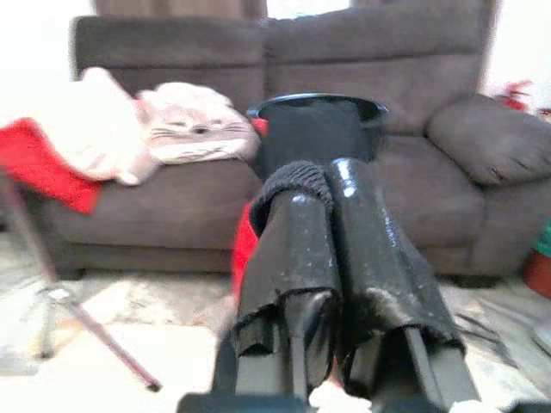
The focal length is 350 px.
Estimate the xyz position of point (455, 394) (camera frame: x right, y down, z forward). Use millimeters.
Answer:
(34, 37, 66)

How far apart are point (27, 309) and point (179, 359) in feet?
2.056

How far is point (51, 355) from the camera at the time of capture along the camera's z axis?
1.042 metres

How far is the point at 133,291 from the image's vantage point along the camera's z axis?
1269mm

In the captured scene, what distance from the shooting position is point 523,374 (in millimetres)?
918

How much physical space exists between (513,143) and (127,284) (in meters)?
1.327

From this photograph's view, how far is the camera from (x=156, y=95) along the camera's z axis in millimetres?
1238

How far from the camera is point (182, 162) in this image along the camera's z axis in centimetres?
115.3

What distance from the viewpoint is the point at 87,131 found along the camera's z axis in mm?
1012

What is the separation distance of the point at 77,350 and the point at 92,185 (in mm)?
504

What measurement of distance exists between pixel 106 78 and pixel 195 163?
44.6cm

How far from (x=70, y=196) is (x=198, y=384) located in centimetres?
66.5

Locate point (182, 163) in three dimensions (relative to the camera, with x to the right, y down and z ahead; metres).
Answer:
(-0.311, -0.120, 1.162)

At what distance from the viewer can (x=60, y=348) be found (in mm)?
1065

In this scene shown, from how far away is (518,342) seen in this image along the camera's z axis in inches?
39.32

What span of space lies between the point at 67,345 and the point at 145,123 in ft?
2.474

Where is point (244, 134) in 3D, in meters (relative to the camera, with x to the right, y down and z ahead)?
(-0.111, -0.222, 1.190)

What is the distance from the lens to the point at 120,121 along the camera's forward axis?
110.6cm
